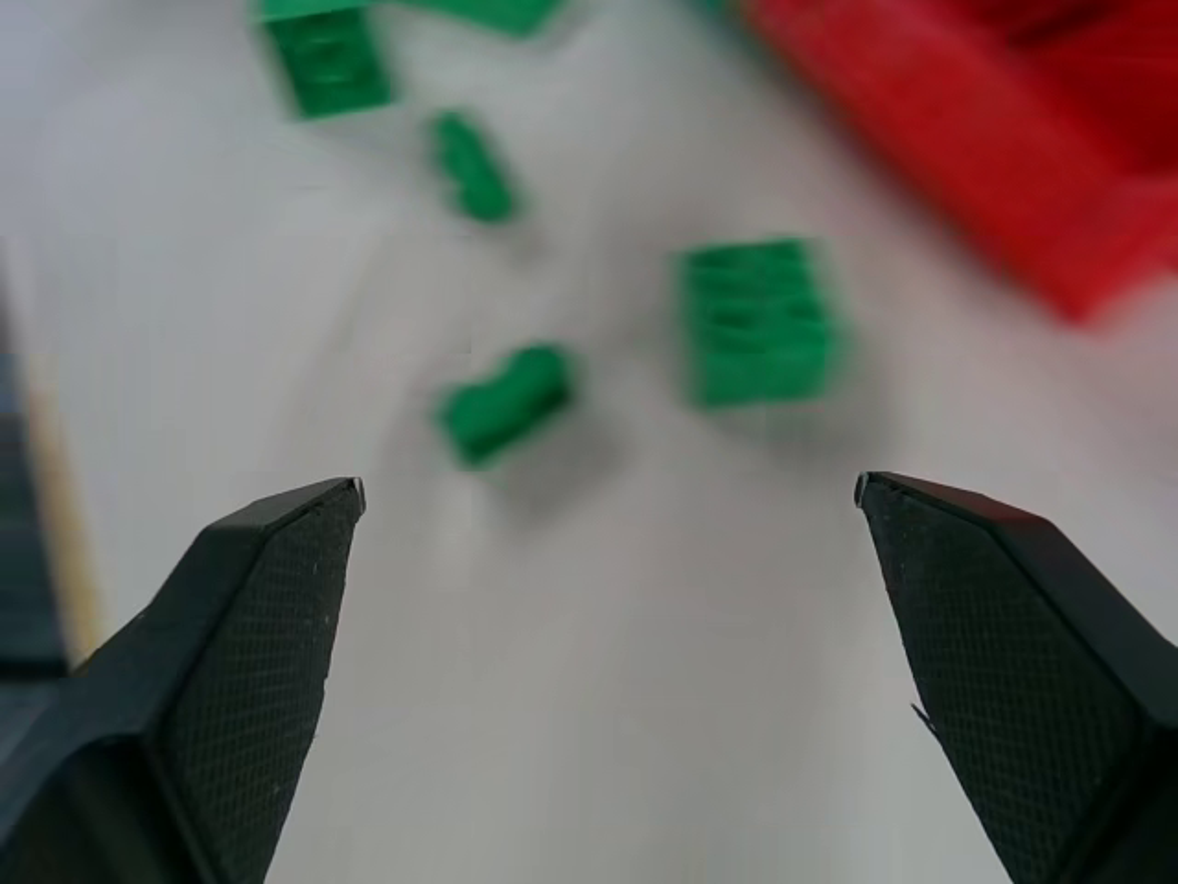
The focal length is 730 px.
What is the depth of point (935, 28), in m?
0.160
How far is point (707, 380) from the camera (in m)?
0.165
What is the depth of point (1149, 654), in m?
0.060
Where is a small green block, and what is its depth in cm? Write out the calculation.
Location: (488, 415)
Opposite edges: (450, 441), (569, 367)
Size in the image = √((569 − 450)² + (441 − 367)²) = 140 px
Real size ≈ 3.2 cm
Distance = focal length × real size ÷ size in the image = 730 × 3.2 ÷ 140 = 16.7 cm
